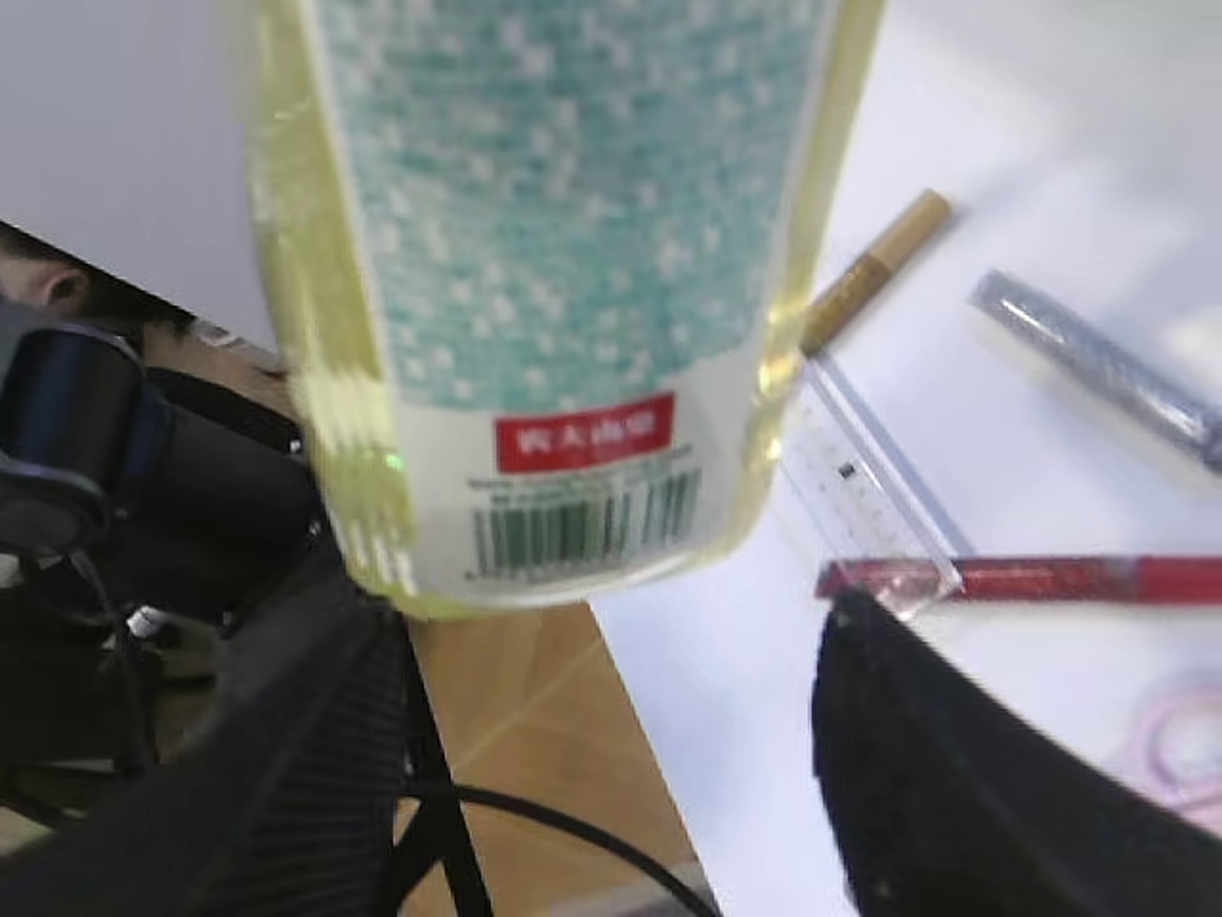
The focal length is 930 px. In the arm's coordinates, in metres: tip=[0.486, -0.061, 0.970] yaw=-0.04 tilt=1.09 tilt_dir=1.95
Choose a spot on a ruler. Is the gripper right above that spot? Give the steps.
Ruler: at (869, 488)
Going straight down, the gripper lands at: (1044, 792)
Gap right in the image ≈ -0.037 m
Gap up in the image ≈ 0.108 m
Image right, in the arm's axes = (cos(yaw), sin(yaw)) = (cos(-0.04), sin(-0.04)) = (0.999, -0.040)
Image up, in the arm's axes = (-sin(yaw), cos(yaw)) = (0.040, 0.999)
Move = gap right · image right + gap up · image up = -0.037 · (0.999, -0.040) + 0.108 · (0.040, 0.999) = (-0.033, 0.109) m
New position = tip + move = (0.486, -0.061) + (-0.033, 0.109) = (0.453, 0.048) m
Length of the move = √((-0.033)² + 0.109²) = 0.114 m
Lined up (within 0.02 m)? 0.114 ≥ 0.02, so no
